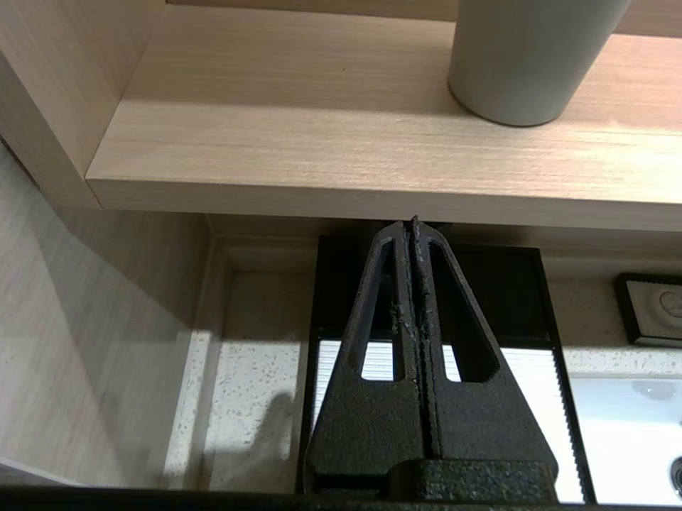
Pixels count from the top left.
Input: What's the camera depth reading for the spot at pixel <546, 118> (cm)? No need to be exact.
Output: 22 cm
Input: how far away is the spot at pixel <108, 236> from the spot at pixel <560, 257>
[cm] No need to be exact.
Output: 42 cm
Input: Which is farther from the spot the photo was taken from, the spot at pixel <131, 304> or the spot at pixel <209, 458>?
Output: the spot at pixel <209, 458>
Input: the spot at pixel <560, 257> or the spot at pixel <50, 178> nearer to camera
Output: the spot at pixel <50, 178>
